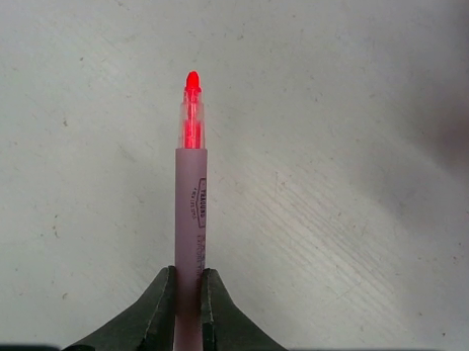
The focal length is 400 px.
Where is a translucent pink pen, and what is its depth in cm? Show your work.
Position in the image: (191, 153)
Edges: (175, 213), (205, 214)
Size in pixels = sqrt((205 - 175)^2 + (214 - 213)^2) = 30 px
True size ≈ 1.0 cm
Depth = focal length * true size / size in pixels = 400 * 1.0 / 30 = 13.3 cm
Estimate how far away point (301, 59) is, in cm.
19.5
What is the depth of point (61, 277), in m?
0.203
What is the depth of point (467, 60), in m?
0.187
